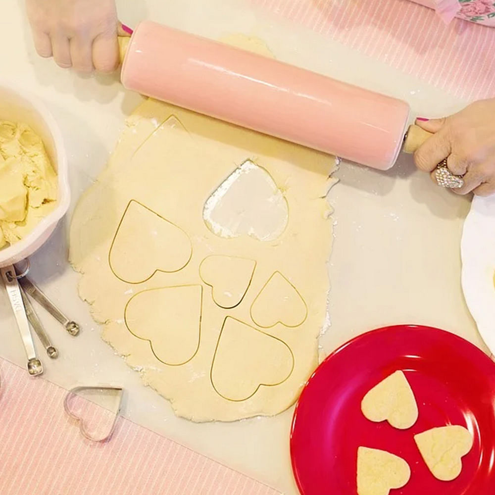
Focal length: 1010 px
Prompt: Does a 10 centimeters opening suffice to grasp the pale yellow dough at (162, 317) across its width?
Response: No

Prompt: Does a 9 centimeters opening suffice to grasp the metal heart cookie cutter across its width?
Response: Yes

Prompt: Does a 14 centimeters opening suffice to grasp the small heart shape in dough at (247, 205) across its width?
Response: Yes

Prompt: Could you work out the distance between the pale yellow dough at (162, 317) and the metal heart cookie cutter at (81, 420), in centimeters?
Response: Approximately 11.5 centimeters

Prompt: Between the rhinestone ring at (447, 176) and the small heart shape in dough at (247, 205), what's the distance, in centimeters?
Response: Approximately 18.0 centimeters

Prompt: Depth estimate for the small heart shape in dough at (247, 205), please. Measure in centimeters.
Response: Approximately 91.6 centimeters

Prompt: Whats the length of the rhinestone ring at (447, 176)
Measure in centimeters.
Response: Approximately 2.7 centimeters

